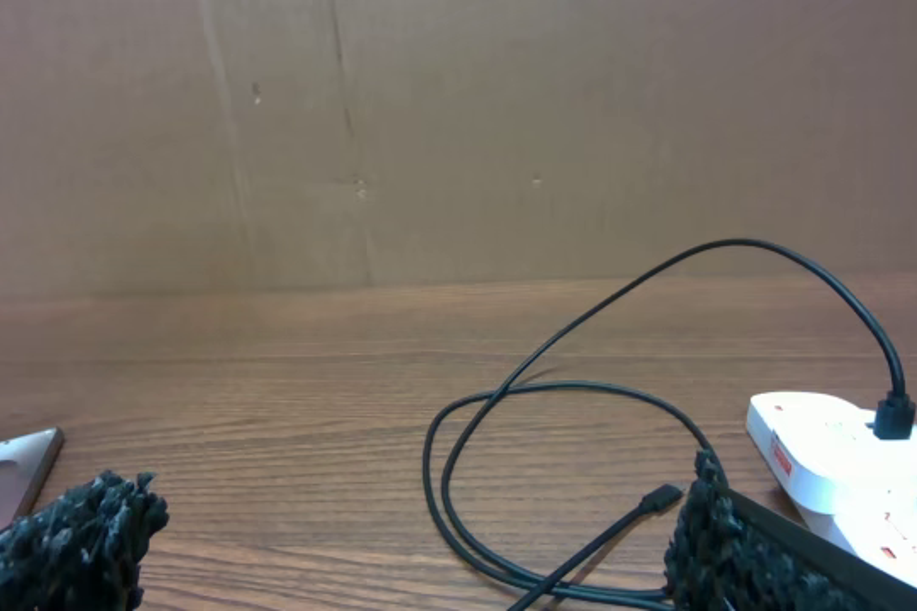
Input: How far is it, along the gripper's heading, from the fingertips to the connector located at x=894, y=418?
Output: 15 centimetres
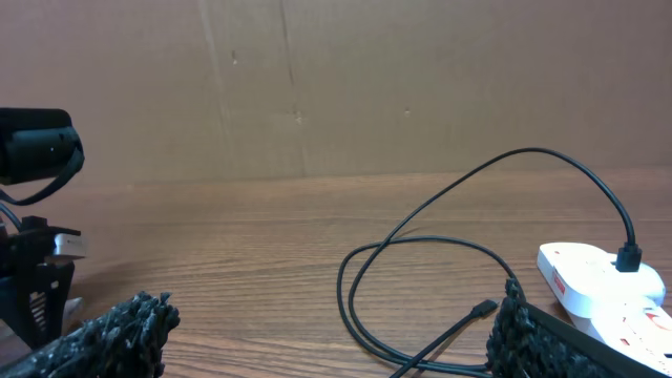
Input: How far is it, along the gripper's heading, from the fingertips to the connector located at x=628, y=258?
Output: 15 centimetres
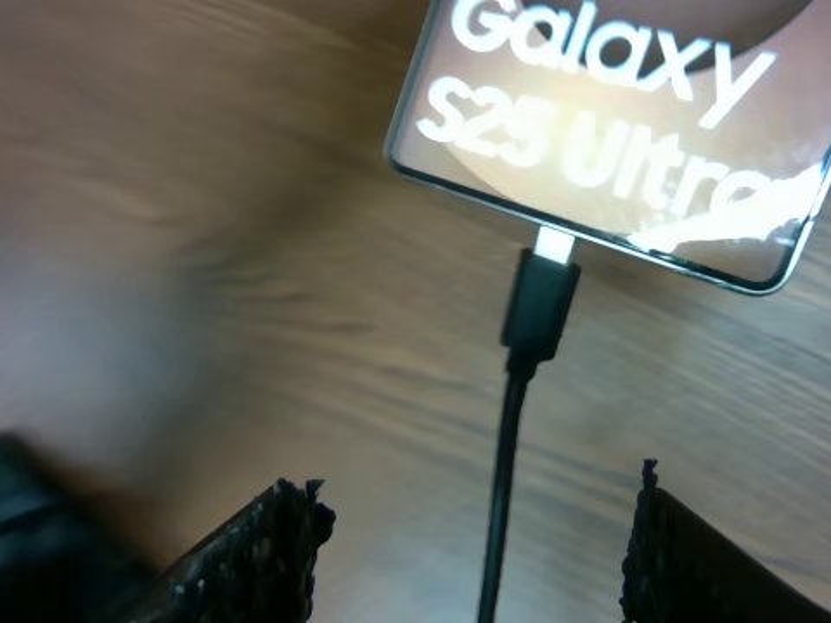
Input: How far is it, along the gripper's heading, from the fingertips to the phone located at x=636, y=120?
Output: 3 centimetres
